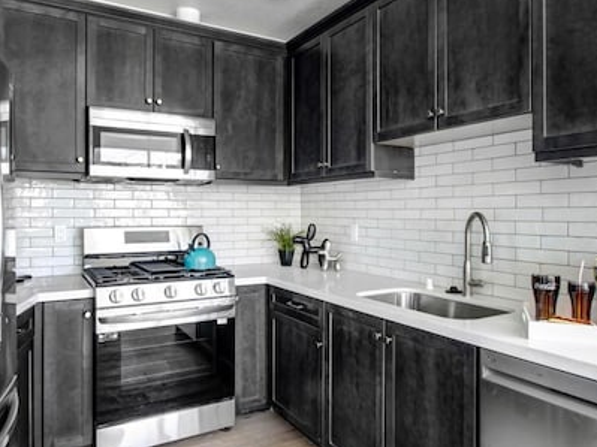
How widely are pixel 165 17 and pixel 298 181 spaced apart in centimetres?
139

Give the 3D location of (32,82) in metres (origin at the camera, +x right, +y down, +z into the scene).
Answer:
(-1.51, -0.80, 2.70)

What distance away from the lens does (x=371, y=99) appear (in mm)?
2627

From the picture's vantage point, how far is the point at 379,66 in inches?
101

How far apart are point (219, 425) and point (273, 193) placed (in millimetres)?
1791

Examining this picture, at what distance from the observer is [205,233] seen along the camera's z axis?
356 cm

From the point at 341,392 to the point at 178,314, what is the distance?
103 cm

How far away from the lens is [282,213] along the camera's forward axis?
392 centimetres

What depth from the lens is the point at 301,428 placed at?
2788 mm

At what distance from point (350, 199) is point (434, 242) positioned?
0.87 metres

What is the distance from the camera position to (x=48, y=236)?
3.06 metres

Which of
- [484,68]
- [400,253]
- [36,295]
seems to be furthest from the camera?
[400,253]

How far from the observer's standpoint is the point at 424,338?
188 centimetres

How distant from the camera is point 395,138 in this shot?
2499 mm

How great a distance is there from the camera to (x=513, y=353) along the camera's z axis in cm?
152

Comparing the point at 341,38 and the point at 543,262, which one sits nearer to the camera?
the point at 543,262

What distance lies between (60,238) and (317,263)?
1.80m

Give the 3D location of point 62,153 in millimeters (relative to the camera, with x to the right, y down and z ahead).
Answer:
(-1384, -414, 2791)

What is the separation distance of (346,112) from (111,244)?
1.76m

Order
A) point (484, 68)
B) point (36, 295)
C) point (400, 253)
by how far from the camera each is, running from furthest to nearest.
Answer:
point (400, 253), point (36, 295), point (484, 68)

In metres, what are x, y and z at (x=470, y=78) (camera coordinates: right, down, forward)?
(0.74, -0.63, 2.01)

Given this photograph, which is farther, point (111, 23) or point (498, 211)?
point (111, 23)
